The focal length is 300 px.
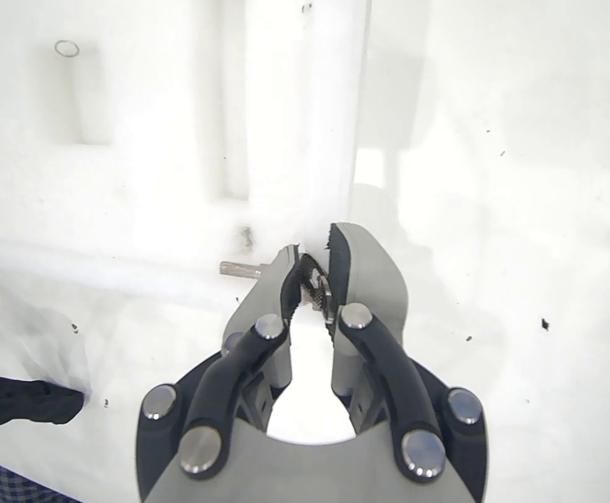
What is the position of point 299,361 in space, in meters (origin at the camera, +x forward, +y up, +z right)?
(0.213, -0.079, -0.006)

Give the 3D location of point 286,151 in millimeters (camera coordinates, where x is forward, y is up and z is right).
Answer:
(134, 45, -9)

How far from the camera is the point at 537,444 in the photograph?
0.188 m

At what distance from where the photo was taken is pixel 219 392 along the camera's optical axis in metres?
0.069

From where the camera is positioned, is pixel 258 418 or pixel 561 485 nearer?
pixel 258 418

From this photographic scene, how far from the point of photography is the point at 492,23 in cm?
12.0

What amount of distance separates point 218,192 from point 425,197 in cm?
10.8

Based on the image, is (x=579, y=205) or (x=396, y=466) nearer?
(x=396, y=466)

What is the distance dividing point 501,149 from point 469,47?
0.050 metres

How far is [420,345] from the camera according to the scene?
0.608 ft

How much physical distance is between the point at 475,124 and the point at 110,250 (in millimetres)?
208

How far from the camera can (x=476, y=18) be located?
121 millimetres

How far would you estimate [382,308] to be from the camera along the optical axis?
0.307 ft

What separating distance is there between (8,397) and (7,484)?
49.5 centimetres

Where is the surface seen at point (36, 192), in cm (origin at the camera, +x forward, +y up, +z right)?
(17.6, 3.5, -16.1)

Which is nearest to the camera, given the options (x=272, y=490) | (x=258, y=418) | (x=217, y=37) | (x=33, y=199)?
(x=272, y=490)

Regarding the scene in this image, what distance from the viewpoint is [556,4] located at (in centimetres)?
11.1

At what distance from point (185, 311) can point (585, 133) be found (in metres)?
0.261

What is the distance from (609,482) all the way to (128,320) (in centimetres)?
38.6

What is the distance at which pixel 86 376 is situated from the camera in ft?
0.895

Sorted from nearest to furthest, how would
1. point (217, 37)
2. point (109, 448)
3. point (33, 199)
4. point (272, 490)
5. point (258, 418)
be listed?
point (272, 490) < point (258, 418) < point (217, 37) < point (33, 199) < point (109, 448)

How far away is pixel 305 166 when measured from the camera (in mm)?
131
